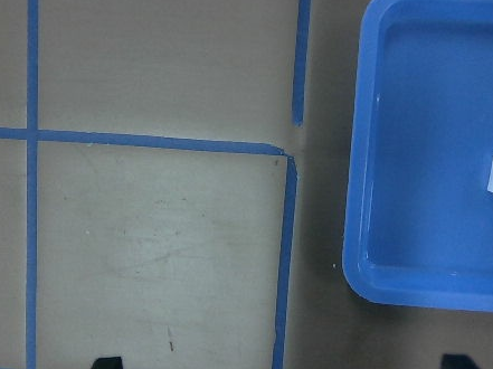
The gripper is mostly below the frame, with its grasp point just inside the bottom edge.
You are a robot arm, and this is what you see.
1. need the TCP aimed at the blue tray located at 476,72, camera frame up or down?
up
2. What's the horizontal offset of the blue tray located at 476,72 from the tool tip in this view? Roughly is fine.
right: 183 mm
3. remaining fingertip advance to the blue tray located at 476,72? Roughly is fine.
298 mm
